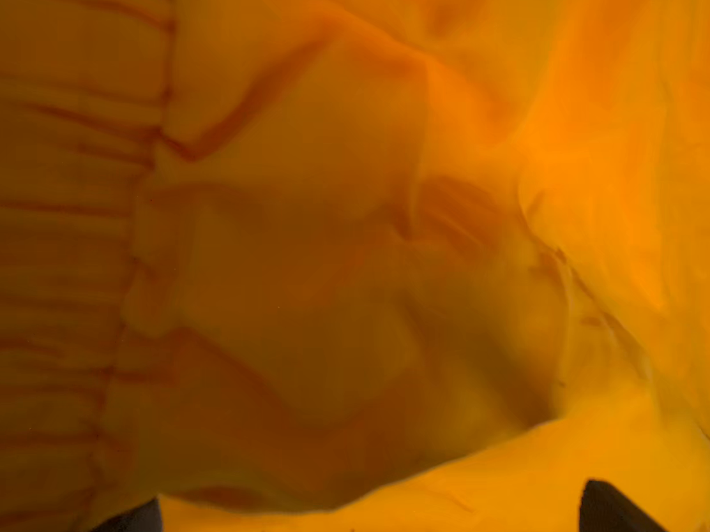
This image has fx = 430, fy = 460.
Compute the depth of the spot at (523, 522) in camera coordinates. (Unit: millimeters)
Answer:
approx. 151 mm
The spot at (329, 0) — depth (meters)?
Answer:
approx. 0.095 m
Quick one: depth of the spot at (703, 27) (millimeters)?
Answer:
approx. 161 mm
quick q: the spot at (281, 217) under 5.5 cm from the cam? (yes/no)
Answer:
no
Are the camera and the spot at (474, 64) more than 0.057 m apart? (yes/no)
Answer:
yes
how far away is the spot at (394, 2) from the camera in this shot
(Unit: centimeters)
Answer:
approx. 10.1 cm
